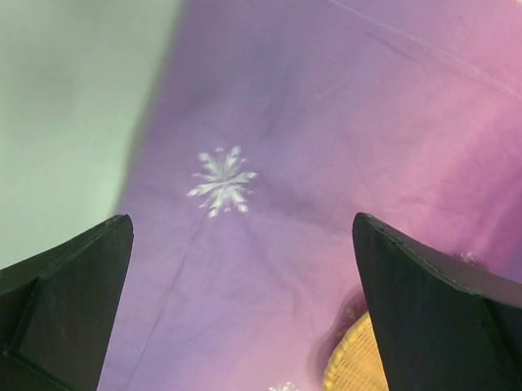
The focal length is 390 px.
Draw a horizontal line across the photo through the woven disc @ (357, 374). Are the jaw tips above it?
Yes.
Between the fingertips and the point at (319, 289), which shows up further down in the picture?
In the picture, the point at (319, 289) appears further down.
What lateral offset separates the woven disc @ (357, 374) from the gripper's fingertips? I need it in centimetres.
It's 10.1 cm right.
